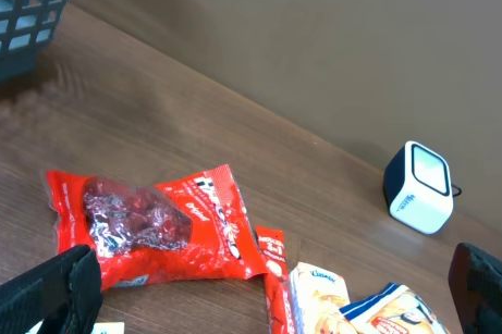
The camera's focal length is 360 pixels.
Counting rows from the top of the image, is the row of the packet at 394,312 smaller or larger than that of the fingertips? larger
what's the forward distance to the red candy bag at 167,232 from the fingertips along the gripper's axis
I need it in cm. 13.2 centimeters
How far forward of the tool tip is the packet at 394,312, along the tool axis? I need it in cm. 14.5 centimeters
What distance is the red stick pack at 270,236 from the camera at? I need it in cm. 35.9 centimeters
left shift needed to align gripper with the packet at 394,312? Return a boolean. false
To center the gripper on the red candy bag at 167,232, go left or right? left
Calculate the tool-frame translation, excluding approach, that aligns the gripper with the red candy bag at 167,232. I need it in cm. 7.9 centimeters left; 10.4 centimeters down
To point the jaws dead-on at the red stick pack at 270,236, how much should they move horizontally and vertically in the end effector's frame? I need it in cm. 0.5 centimeters left; 17.5 centimeters down
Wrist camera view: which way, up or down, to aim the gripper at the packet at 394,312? down
